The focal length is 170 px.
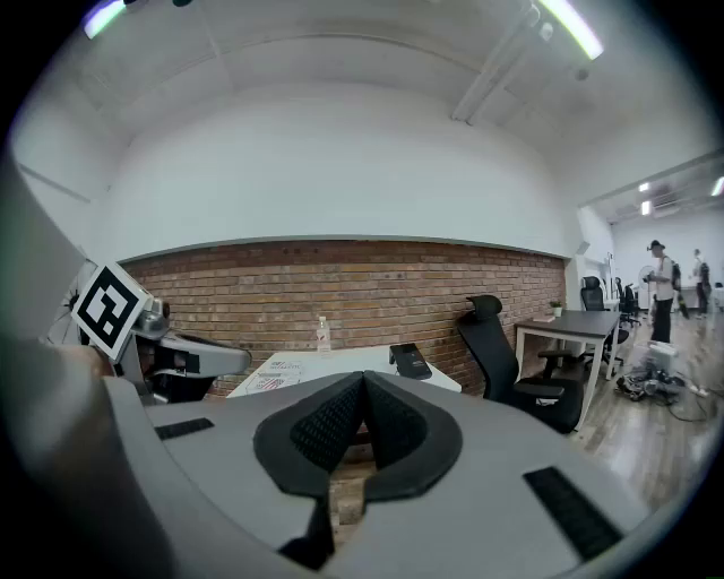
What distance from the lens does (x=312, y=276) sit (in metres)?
1.050

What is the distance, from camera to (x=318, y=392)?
77mm

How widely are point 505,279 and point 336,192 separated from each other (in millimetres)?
1573

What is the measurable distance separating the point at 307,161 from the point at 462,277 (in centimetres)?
137.9

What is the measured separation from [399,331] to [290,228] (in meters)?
0.935

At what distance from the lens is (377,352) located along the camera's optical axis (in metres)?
0.974

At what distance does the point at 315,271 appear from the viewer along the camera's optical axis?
3.455 feet

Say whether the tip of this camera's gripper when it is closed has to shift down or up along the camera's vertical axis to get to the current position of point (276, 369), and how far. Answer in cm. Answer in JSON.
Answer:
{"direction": "down", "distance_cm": 29.2}

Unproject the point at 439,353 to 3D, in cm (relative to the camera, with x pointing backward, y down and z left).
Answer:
(-114.2, 47.6, -55.2)

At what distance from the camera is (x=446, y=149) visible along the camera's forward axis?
1.131 metres

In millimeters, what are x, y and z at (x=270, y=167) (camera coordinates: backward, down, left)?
(-895, -779, 599)

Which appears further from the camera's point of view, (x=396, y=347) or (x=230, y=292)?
(x=230, y=292)

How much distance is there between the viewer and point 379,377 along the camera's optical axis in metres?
0.098

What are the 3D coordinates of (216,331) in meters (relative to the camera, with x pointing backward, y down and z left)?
(-0.930, 0.297, 0.992)

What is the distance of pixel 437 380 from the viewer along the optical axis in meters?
0.561

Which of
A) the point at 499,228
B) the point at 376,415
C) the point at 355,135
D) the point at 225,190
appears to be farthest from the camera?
the point at 499,228

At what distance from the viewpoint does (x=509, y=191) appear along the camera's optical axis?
47.72 inches

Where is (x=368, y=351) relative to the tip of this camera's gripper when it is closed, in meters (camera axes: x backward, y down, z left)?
(-0.899, 0.332, -0.035)

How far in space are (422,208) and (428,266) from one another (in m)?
0.399

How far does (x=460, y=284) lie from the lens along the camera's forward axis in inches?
47.55

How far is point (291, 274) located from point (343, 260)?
342mm

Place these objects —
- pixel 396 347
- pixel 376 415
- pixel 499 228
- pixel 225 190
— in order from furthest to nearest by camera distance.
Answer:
pixel 499 228 > pixel 225 190 > pixel 396 347 > pixel 376 415

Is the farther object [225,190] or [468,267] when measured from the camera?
[468,267]

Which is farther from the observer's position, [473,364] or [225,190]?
[473,364]

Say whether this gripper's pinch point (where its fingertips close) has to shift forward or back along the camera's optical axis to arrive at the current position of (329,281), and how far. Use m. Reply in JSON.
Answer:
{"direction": "forward", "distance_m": 0.957}

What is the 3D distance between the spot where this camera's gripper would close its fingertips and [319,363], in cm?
82.8

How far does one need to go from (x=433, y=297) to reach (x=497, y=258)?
2.577 ft
